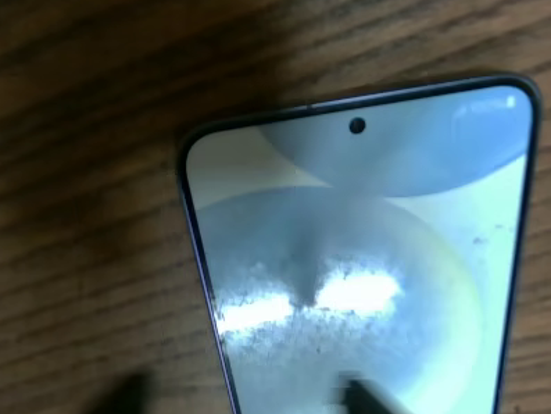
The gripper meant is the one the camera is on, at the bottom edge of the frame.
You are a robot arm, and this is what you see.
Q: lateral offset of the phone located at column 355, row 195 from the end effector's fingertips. 2.4 cm to the right.
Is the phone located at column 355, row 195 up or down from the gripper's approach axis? Up.
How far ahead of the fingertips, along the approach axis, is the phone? 2.2 cm.
